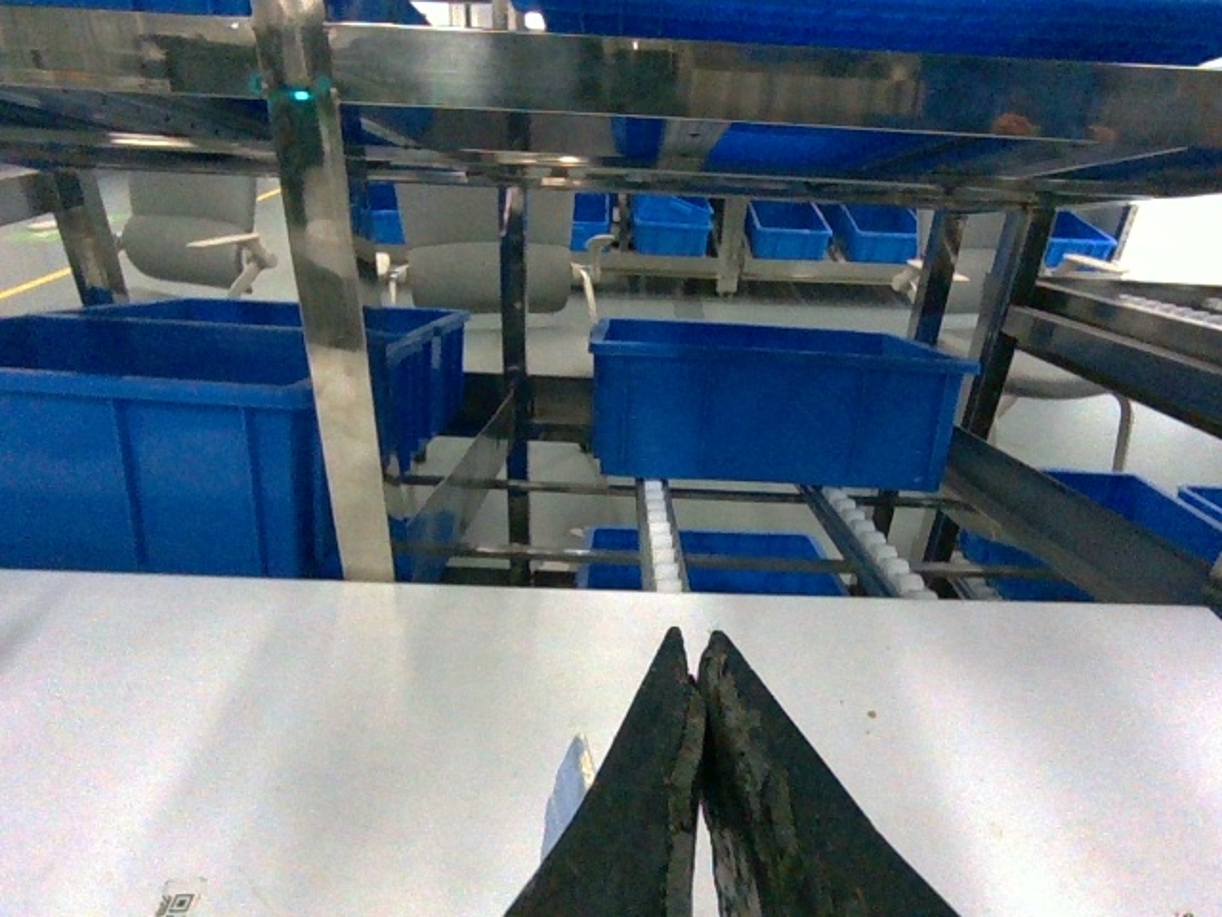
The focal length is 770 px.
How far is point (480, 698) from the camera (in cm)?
45.2
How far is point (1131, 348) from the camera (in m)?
0.857
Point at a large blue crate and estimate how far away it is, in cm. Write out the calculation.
Position in the image: (715, 402)
Opposite edges: (594, 396), (952, 413)
Span in the image = √((952 − 594)² + (413 − 396)²) = 358 px
Real span ≈ 44.0 cm
Distance = focal length × real span / span in the image = 770 × 44.0 / 358 = 94.6 cm
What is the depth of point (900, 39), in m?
0.402
